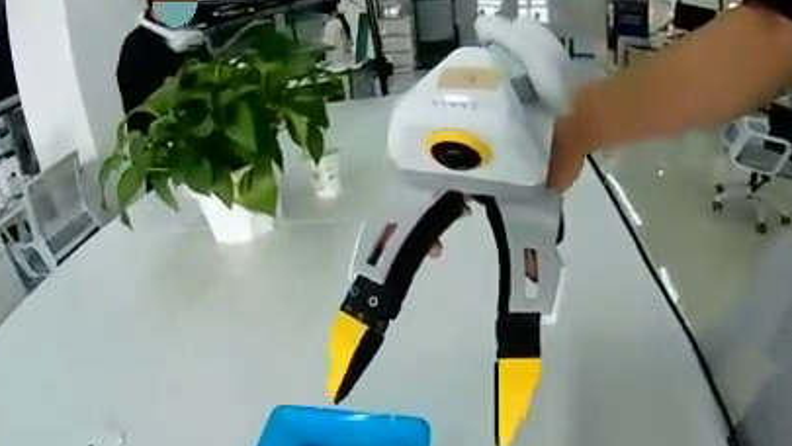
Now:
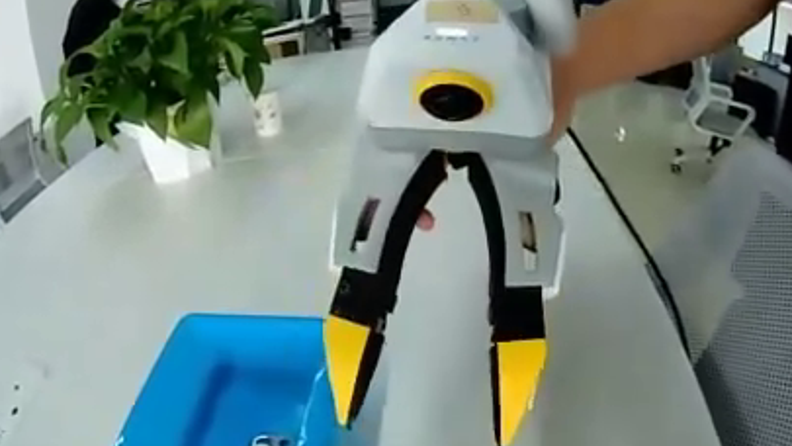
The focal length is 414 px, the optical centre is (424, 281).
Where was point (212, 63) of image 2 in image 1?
[273, 129]
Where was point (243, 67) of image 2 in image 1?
[306, 136]
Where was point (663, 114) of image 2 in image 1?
[703, 149]
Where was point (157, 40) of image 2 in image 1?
[218, 107]
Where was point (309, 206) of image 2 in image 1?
hidden
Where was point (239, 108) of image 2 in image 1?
[298, 168]
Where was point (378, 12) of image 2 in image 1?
[418, 47]
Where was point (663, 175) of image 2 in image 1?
[704, 211]
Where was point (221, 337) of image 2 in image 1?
[313, 424]
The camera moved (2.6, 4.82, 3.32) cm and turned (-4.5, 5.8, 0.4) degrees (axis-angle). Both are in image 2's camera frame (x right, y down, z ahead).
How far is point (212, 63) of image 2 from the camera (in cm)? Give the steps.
In image 1: (273, 129)
Lens distortion: too large to triangulate
Estimated depth ≈ 46.7 cm
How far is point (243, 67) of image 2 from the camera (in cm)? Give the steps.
In image 1: (306, 136)
Lens distortion: too large to triangulate
Estimated depth ≈ 48.5 cm
